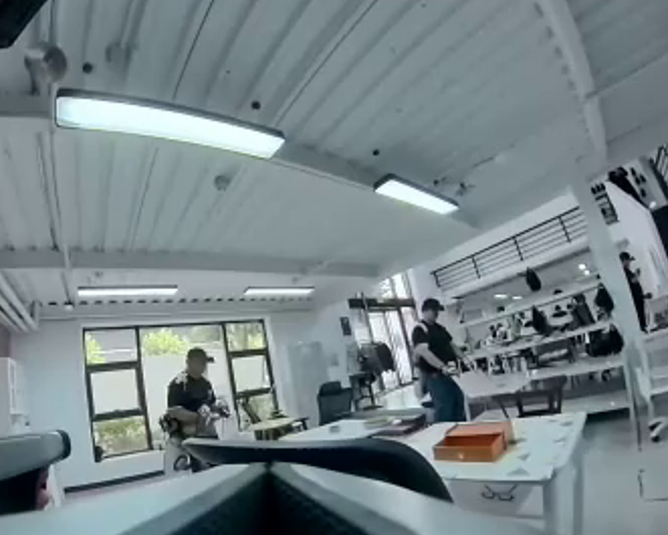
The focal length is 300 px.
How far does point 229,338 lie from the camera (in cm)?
500.9

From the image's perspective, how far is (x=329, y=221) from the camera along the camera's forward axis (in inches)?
146.25

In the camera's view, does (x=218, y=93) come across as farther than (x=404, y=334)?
No

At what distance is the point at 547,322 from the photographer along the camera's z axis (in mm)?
3269

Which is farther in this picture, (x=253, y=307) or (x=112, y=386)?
(x=253, y=307)

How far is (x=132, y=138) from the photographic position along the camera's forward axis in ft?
5.66

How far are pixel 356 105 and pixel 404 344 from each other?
5.17 meters

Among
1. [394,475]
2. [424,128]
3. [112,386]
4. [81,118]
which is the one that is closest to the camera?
[394,475]

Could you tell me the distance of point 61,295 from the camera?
3.32m

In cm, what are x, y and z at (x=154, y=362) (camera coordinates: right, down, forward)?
(-306.5, 158.3, 445.9)

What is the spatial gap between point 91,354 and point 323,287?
4215mm

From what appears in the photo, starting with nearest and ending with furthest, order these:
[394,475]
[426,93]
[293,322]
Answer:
[394,475] → [426,93] → [293,322]

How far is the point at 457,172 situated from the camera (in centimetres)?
332.7

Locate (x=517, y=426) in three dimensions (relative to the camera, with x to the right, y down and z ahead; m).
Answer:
(0.847, 0.662, 1.187)

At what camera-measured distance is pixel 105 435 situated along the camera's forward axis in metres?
3.49

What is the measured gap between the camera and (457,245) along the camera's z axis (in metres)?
5.00

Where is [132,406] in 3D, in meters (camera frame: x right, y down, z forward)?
(-3.290, 2.250, 3.956)

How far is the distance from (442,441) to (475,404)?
352.8 cm

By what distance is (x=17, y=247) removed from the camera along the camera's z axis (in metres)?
2.08

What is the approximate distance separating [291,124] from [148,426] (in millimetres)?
4924

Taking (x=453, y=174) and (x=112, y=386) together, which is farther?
(x=112, y=386)

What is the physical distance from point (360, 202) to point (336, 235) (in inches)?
30.73

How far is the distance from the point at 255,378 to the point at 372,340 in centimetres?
238.2
